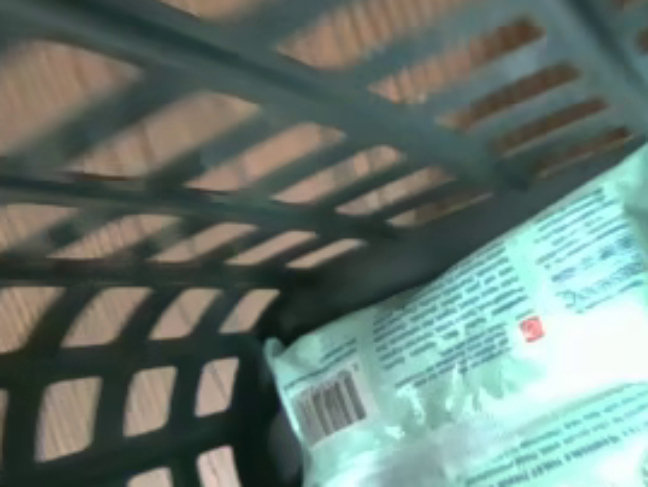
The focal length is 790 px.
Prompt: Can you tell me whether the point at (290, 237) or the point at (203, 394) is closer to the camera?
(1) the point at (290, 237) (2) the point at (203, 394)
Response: (1)

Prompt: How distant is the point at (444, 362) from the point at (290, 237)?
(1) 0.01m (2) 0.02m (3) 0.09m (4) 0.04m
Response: (4)

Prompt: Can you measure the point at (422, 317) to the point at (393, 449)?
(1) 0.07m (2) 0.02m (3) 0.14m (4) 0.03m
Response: (4)

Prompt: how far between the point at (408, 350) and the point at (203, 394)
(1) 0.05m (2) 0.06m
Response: (2)

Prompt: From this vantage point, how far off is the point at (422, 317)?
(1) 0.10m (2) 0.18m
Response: (2)

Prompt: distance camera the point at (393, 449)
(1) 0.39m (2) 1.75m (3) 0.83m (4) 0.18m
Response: (4)

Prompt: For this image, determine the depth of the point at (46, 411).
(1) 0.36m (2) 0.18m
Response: (2)

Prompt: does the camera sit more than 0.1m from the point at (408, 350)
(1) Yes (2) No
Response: (1)

